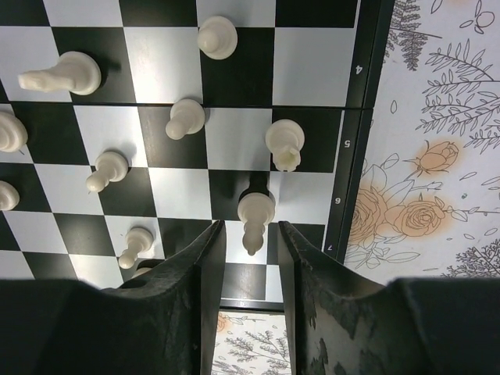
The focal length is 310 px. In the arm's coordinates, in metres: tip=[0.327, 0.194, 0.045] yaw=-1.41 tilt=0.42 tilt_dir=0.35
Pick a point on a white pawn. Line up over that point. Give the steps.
White pawn: at (255, 206)
Going straight down, the gripper lands at: (249, 230)
Error right in the image ≈ 0.002 m
Error up in the image ≈ 0.008 m
Image right, in the arm's axes = (cos(yaw), sin(yaw)) = (cos(-1.41), sin(-1.41)) = (0.160, -0.987)
Image up, in the arm's axes = (-sin(yaw), cos(yaw)) = (0.987, 0.160)
Move = error right × image right + error up × image up = 0.002 × (0.160, -0.987) + 0.008 × (0.987, 0.160) = (0.008, -0.001) m
Goal = tip + move = (0.327, 0.194) + (0.008, -0.001) = (0.335, 0.193) m
Distance to move = √(0.008² + (-0.001)²) = 0.008 m
Lined up before the move (within 0.02 m)? 0.008 < 0.02, so yes
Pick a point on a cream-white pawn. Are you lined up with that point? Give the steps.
Cream-white pawn: at (112, 166)
Going straight down, the gripper lands at: (249, 230)
Error right in the image ≈ -0.068 m
Error up in the image ≈ 0.029 m
Image right, in the arm's axes = (cos(yaw), sin(yaw)) = (cos(-1.41), sin(-1.41)) = (0.160, -0.987)
Image up, in the arm's axes = (-sin(yaw), cos(yaw)) = (0.987, 0.160)
Move = error right × image right + error up × image up = -0.068 × (0.160, -0.987) + 0.029 × (0.987, 0.160) = (0.018, 0.072) m
Goal = tip + move = (0.327, 0.194) + (0.018, 0.072) = (0.345, 0.266) m
Distance to move = √(0.018² + 0.072²) = 0.074 m
Lined up (within 0.02 m)? 0.074 ≥ 0.02, so no
